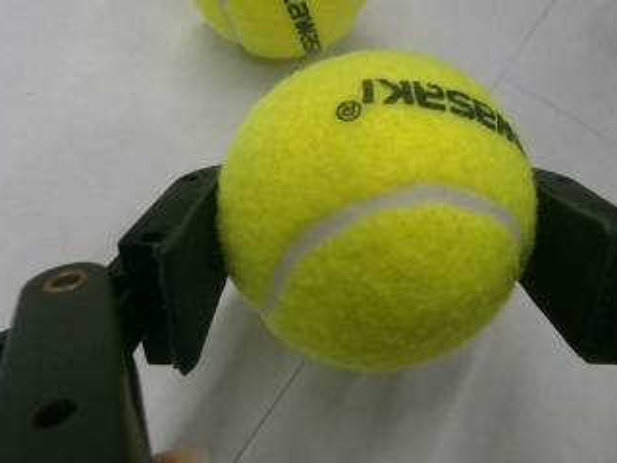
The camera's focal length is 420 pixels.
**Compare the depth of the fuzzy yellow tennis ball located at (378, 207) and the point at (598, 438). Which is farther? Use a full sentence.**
Of the two, the fuzzy yellow tennis ball located at (378, 207) and the point at (598, 438), the farther is the point at (598, 438).

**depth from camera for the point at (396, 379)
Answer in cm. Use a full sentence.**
From the viewpoint of this photo, the point at (396, 379) is 11.3 centimeters away.

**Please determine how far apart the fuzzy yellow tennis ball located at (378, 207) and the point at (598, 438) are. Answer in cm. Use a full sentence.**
A string stretched from the fuzzy yellow tennis ball located at (378, 207) to the point at (598, 438) would measure 10.2 centimeters.

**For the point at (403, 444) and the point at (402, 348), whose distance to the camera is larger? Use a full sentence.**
Of the point at (403, 444) and the point at (402, 348), the one with the larger depth is the point at (403, 444).

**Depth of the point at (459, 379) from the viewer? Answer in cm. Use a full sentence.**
By my estimate, the point at (459, 379) is 11.4 centimeters from the camera.

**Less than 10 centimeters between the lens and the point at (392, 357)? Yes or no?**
yes

